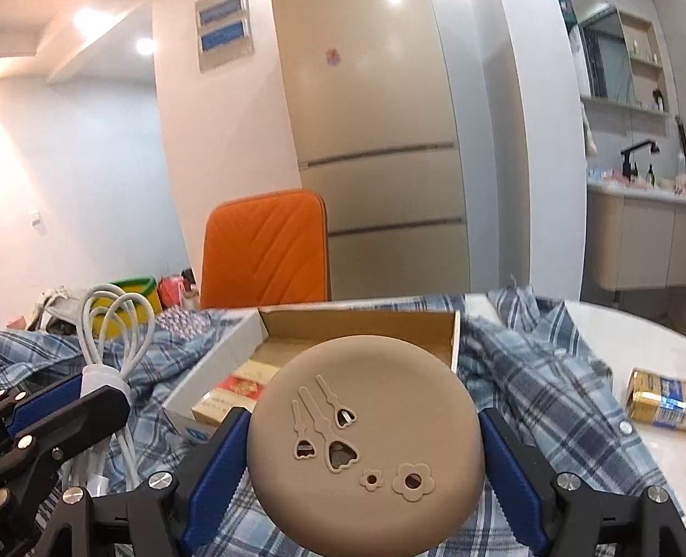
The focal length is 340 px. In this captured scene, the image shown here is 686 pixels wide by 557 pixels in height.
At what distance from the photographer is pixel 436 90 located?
0.91m

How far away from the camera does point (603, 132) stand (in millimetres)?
1196

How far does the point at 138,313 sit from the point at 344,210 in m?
0.75

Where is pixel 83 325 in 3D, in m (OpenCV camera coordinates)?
(-0.123, 0.017, 0.125)

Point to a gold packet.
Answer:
(668, 402)

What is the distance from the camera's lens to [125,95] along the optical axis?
2.44m

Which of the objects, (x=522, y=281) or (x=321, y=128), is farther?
(x=522, y=281)

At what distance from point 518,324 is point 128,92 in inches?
145.46

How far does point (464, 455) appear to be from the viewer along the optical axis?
87 millimetres

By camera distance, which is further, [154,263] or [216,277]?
[154,263]

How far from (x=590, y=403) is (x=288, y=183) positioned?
1573 mm

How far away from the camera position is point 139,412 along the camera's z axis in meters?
0.30

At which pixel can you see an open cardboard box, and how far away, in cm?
(358,323), 36.3 cm

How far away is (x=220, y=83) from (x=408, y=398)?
6.066ft

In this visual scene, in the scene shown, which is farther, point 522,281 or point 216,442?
point 522,281

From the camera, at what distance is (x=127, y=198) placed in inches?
103.87

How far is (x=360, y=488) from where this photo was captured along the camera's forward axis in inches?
3.36

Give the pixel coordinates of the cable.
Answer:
[110,323]

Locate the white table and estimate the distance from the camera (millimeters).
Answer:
(640,345), 272 millimeters

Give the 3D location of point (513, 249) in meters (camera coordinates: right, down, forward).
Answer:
(0.711, -0.139, 1.300)

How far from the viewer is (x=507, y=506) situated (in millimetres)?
70
